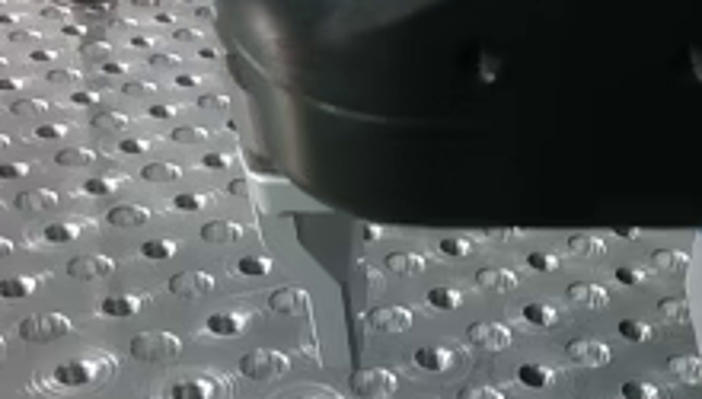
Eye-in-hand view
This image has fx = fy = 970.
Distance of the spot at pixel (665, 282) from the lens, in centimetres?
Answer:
20.9
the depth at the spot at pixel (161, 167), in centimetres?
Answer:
23.8
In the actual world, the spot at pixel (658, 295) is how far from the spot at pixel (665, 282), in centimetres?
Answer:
0.6
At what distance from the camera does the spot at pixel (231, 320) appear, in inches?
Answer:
7.4
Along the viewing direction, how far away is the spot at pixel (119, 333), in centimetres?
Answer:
18.3
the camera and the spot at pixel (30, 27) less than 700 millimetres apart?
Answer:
yes
